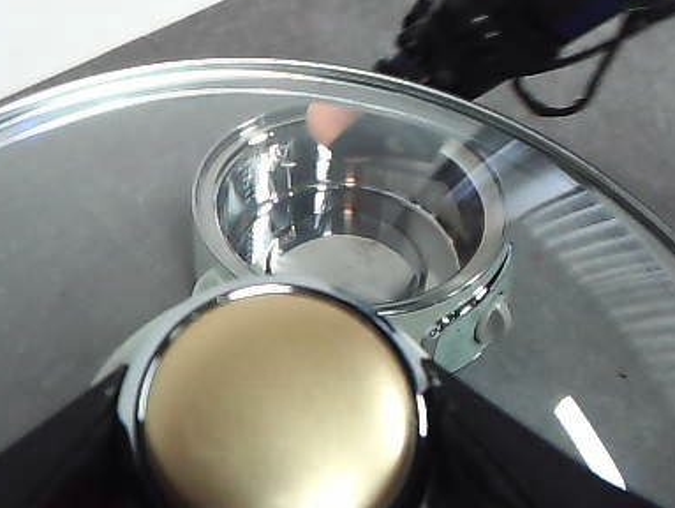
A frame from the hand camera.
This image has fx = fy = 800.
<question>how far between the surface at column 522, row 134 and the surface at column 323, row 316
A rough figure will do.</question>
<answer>Roughly 19 centimetres.</answer>
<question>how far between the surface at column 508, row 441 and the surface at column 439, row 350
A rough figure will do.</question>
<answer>Roughly 47 centimetres.</answer>
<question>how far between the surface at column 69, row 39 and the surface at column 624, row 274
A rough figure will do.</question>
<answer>Roughly 77 centimetres.</answer>
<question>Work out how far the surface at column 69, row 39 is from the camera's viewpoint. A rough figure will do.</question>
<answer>Roughly 88 centimetres.</answer>
